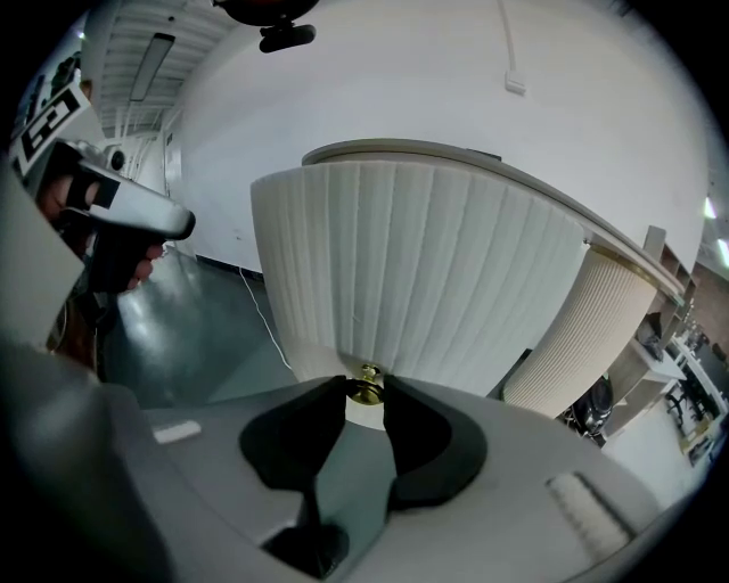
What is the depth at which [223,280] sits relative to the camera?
1.40 meters

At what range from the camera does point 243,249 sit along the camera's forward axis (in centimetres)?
131.5

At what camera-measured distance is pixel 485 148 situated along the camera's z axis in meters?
0.50

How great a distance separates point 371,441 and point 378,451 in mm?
45

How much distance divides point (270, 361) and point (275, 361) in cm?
2.4

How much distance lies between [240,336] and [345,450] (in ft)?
2.68

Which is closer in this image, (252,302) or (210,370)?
(210,370)

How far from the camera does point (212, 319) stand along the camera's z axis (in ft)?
3.12

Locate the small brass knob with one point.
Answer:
(367,386)

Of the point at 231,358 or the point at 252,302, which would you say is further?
the point at 252,302

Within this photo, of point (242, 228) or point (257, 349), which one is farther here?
point (242, 228)

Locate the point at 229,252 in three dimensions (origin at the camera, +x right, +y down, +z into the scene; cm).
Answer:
(-132.1, -38.8, 142.2)

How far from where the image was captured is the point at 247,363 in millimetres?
730

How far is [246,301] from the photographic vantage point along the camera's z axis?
45.55 inches

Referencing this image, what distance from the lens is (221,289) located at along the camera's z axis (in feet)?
4.17

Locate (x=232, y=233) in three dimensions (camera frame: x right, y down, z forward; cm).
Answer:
(-117.6, -51.8, 128.7)

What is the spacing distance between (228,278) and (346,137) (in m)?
1.60

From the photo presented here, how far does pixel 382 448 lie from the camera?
489 mm
